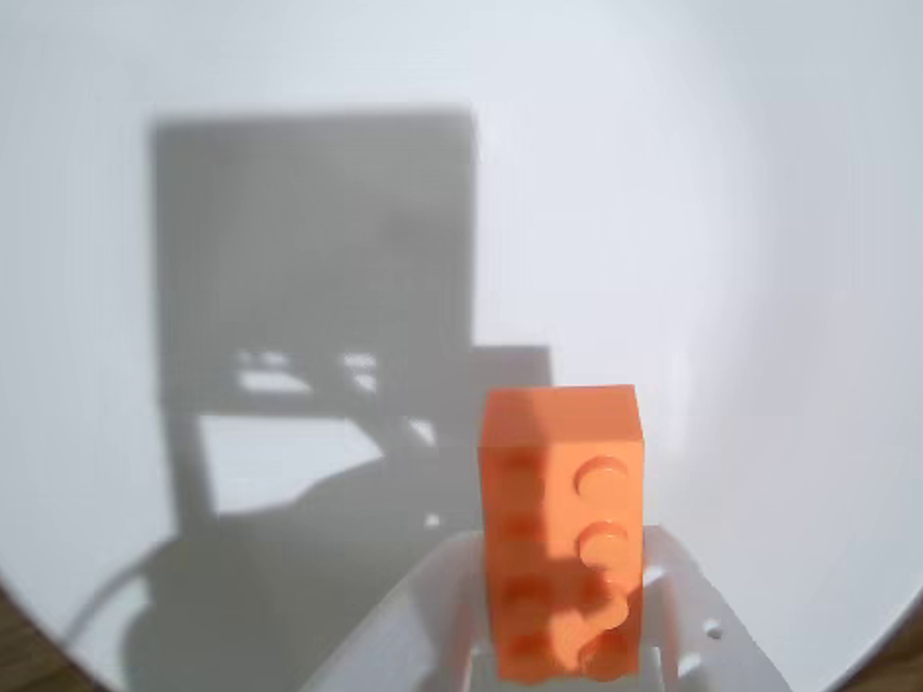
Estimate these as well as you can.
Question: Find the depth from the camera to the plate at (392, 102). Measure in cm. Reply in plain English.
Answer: The range from the camera to the plate at (392, 102) is 14.0 cm.

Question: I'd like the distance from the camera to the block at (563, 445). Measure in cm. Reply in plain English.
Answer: In this image, the depth of the block at (563, 445) is roughly 8.9 cm.

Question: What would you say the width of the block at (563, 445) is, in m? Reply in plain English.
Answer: A gripper closing on the block at (563, 445) needs an opening of about 0.021 m.

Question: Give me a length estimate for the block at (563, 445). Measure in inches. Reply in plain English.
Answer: The true length of the block at (563, 445), not its pixel size, is 1.6 in.

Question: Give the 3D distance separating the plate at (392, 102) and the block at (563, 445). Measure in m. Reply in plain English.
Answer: The distance separating the plate at (392, 102) and the block at (563, 445) is roughly 0.086 m.

